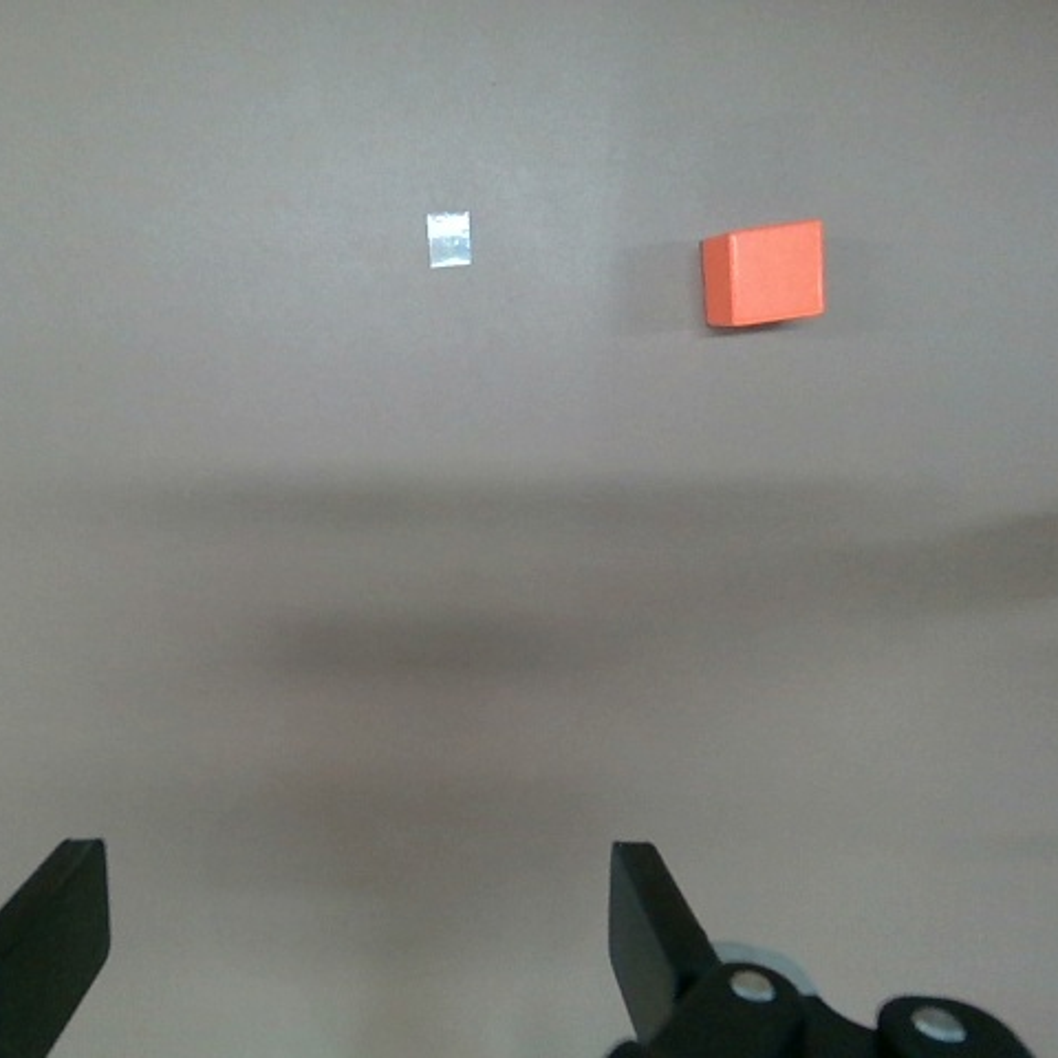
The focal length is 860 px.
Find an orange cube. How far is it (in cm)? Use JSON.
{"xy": [763, 274], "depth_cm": 45.9}
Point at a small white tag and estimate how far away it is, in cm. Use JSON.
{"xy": [448, 230], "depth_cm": 49.7}
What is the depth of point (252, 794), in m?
0.591
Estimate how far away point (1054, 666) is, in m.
0.556
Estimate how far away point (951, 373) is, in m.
0.512
